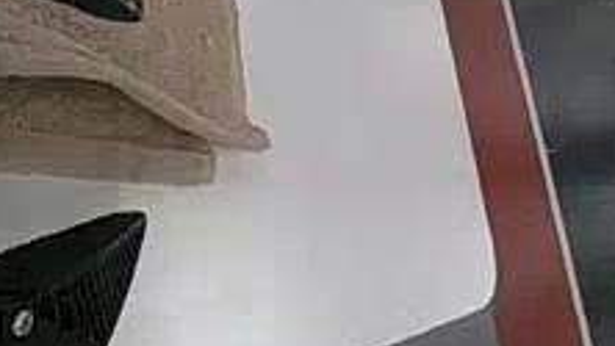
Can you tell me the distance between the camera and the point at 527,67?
10.059 feet

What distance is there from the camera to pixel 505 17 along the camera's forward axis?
9.718 feet

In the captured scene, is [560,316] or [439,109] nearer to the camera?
[439,109]

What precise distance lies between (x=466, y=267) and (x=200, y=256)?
244 millimetres

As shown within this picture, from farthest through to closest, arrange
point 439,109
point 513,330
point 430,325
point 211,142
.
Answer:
point 513,330, point 439,109, point 430,325, point 211,142

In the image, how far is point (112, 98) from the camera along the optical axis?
0.889ft

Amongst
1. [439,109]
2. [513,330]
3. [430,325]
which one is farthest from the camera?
[513,330]

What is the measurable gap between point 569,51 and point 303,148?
386.0 centimetres

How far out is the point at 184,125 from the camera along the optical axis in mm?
285

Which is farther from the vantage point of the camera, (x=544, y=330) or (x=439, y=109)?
(x=544, y=330)

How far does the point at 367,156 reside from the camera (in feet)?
1.34

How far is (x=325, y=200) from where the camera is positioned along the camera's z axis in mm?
370

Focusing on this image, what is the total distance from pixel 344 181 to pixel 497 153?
228.0 cm

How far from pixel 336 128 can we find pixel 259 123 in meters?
0.07

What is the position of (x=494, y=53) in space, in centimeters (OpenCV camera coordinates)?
(88.6, -56.4, 274.8)

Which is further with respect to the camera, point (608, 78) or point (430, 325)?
point (608, 78)

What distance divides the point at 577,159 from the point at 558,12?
1069 mm

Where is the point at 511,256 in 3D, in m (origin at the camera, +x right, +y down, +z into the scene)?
(0.827, 0.335, 2.416)

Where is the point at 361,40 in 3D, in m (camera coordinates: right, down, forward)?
(0.040, -0.098, 0.434)

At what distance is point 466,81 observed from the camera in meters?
2.46

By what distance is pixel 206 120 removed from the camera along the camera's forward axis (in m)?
0.30

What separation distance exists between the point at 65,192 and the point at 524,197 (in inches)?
102.99

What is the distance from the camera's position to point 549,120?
123.21 inches
